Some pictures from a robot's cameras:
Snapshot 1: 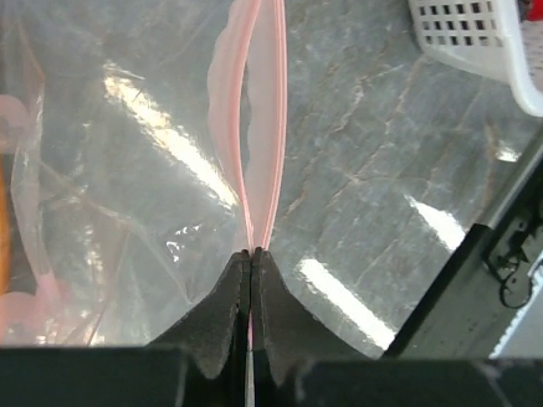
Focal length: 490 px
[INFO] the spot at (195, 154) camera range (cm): 30
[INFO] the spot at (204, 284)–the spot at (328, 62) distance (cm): 17
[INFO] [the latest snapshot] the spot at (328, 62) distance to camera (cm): 33
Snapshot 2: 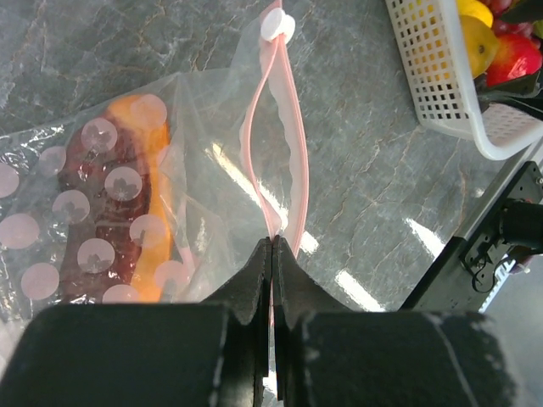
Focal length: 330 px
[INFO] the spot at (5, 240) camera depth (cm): 25
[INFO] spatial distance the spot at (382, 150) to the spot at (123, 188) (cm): 28
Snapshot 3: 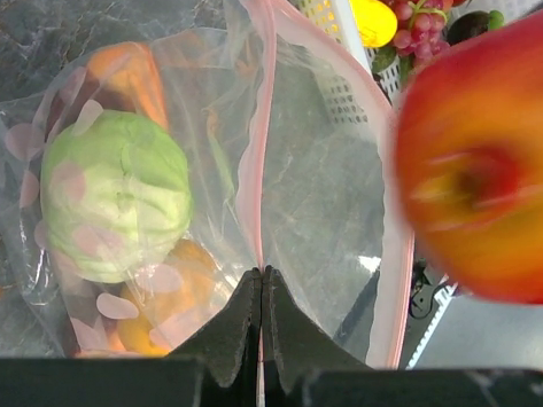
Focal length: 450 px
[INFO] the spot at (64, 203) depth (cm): 22
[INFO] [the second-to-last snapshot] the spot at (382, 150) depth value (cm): 39
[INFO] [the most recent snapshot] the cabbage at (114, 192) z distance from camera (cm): 22
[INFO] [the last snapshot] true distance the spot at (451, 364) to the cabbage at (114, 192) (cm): 58
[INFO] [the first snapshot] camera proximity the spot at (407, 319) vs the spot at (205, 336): spot at (205, 336)
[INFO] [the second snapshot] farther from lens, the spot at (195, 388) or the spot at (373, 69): spot at (373, 69)
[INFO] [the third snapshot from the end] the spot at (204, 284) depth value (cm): 32
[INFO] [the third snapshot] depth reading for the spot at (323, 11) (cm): 39
